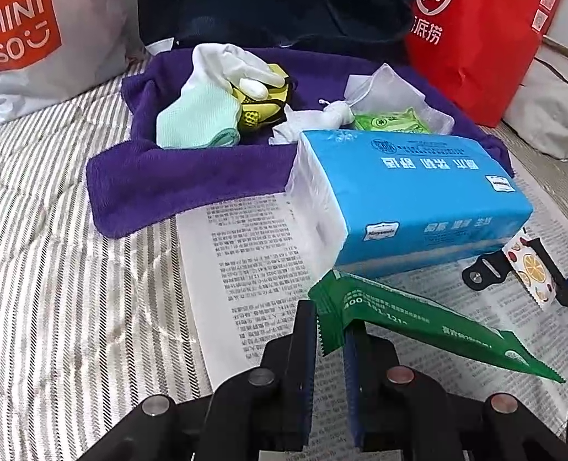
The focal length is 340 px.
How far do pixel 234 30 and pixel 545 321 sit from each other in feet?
1.380

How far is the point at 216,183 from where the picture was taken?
22.8 cm

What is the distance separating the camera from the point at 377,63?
394 mm

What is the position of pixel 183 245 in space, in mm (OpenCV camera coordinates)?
(-63, 10, 208)

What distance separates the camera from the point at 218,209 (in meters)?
0.232

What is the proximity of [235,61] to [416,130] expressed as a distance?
6.86 inches

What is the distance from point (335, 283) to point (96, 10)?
36.6cm

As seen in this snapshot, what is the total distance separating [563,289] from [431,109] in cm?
23.6

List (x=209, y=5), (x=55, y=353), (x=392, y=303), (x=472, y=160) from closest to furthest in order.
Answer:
(x=392, y=303) < (x=55, y=353) < (x=472, y=160) < (x=209, y=5)

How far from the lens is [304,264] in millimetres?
210

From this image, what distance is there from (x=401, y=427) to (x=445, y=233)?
0.148 m

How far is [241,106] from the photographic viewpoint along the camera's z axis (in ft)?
0.869

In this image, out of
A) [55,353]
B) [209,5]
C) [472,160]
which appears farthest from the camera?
[209,5]

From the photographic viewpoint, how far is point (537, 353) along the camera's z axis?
171 millimetres

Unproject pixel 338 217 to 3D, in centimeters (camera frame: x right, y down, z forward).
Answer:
(2.7, -0.6, 16.5)

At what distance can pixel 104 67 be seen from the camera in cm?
33.3

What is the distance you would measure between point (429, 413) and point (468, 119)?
0.357m

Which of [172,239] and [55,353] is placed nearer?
[55,353]

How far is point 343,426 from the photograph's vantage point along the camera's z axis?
0.142m

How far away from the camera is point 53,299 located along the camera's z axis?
0.168m

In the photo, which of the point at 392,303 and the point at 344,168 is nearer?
the point at 392,303

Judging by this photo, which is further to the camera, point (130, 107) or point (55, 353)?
point (130, 107)

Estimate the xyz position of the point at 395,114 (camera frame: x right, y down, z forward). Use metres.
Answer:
(0.107, -0.113, 0.303)
